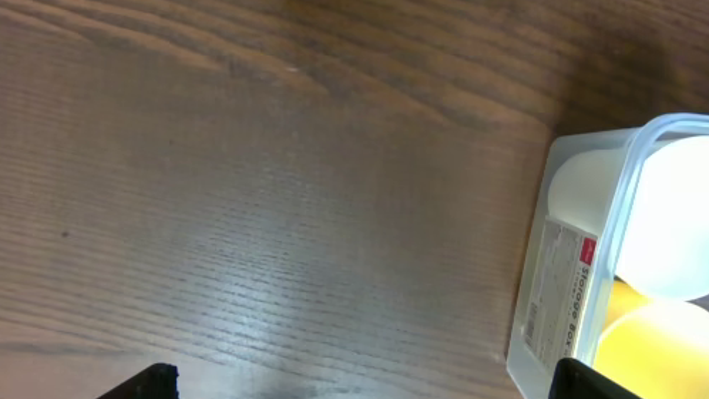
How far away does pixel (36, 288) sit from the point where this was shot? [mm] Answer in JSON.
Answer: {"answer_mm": 276}
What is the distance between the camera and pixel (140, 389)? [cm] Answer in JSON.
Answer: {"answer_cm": 7.9}
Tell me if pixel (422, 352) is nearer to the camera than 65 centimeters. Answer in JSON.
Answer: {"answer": true}
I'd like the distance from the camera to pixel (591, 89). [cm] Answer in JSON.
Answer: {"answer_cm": 28.6}
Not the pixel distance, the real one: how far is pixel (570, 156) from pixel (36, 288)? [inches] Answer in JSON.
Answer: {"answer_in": 12.9}
